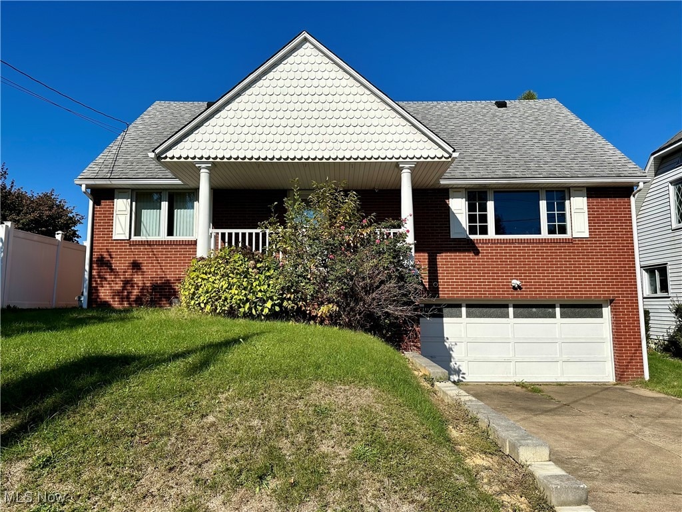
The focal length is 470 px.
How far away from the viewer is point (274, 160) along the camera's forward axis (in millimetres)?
10086

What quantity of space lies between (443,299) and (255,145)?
5870mm

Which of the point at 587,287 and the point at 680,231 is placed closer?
the point at 587,287

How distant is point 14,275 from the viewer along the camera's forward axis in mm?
11602

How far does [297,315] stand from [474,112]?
973 centimetres

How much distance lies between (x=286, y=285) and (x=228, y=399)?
14.2ft

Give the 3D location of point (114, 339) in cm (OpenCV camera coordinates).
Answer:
(-300, 111, 621)

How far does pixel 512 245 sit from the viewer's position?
38.4ft

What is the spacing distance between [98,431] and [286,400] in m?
1.62

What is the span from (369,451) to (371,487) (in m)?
0.39

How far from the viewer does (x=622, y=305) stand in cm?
1152

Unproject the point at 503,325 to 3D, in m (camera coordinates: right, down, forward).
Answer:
(4.10, 1.75, 11.82)

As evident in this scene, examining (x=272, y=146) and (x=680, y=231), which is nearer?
(x=272, y=146)

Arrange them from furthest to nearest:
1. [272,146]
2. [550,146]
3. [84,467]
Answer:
[550,146], [272,146], [84,467]

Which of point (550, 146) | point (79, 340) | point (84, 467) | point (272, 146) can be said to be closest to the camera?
point (84, 467)

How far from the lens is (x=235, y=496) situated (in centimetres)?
342

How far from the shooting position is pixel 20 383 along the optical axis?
4543 mm

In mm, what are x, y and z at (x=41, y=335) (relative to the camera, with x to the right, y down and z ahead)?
(-4136, 1090, 6480)

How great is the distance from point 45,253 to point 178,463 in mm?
11494

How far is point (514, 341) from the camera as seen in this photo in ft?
38.6

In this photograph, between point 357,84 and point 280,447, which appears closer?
point 280,447

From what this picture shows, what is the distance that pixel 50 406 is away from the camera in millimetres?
4188

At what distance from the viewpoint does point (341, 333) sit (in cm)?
782
